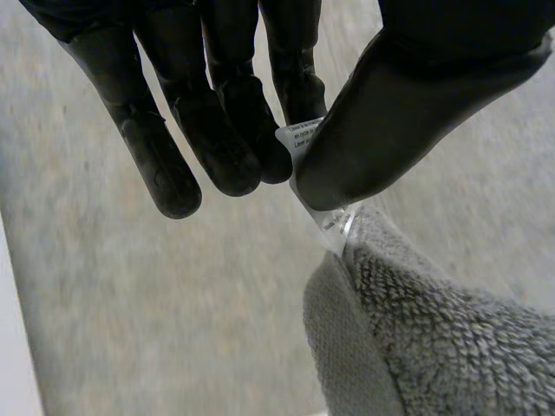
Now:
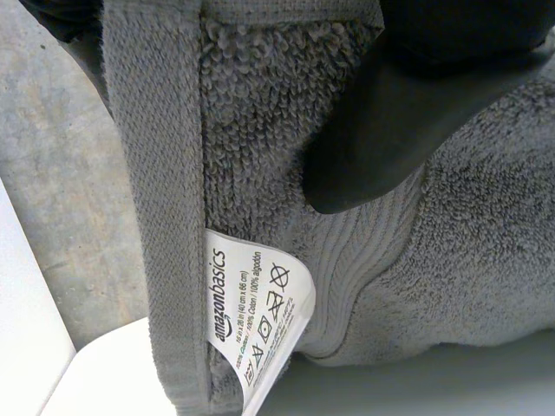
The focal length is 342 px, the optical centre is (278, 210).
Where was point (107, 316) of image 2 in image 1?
out of view
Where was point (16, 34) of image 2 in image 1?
[64, 154]
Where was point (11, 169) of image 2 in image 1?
[35, 293]
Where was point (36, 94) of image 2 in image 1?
[73, 213]
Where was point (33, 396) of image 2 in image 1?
out of view
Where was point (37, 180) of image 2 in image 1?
[60, 306]
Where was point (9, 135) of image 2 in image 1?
[39, 257]
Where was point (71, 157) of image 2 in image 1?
[98, 280]
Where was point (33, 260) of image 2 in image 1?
[38, 404]
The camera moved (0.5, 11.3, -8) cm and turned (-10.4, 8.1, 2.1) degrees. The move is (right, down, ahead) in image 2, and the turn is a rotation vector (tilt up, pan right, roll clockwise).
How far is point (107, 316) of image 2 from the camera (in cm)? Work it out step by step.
Match in image 1: out of view, so can't triangulate
Estimated depth: about 57.3 cm
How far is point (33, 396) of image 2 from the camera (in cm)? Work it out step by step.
Match in image 1: out of view, so can't triangulate
Estimated depth: about 38.6 cm
